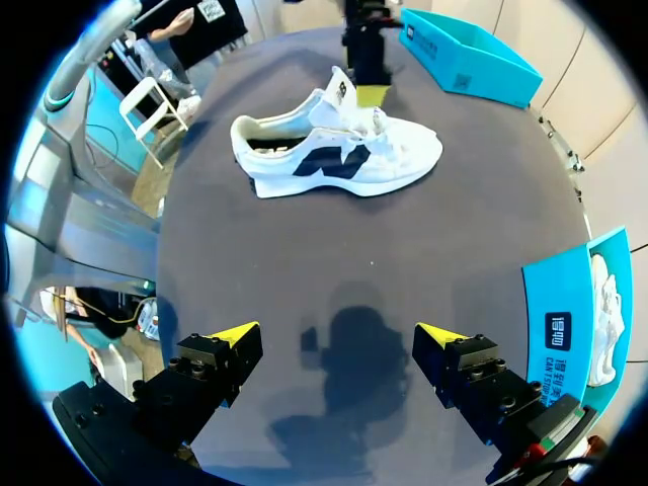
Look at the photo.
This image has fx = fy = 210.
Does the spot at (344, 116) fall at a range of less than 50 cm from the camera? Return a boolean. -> True
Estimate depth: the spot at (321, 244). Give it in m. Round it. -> Estimated at 0.29 m.
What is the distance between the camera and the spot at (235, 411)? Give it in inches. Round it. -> It's roughly 9 in from the lens.
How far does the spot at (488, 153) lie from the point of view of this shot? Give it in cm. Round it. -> It's 30 cm away.
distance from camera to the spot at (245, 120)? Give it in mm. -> Estimated at 216 mm.
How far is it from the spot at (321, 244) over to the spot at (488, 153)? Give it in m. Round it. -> roughly 0.35 m
